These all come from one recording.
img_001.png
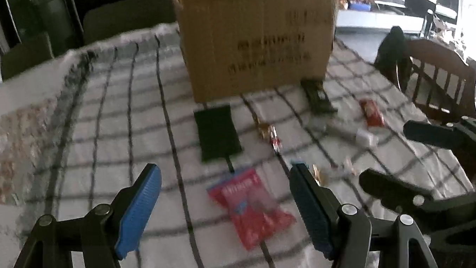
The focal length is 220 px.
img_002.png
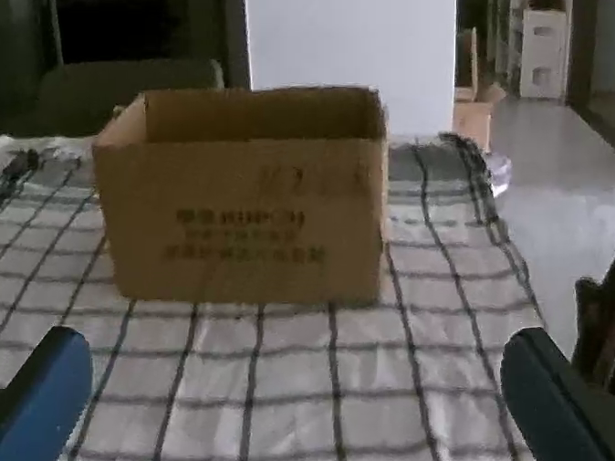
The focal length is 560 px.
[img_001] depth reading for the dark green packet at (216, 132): 27.5 centimeters
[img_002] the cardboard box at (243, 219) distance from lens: 43.7 centimeters
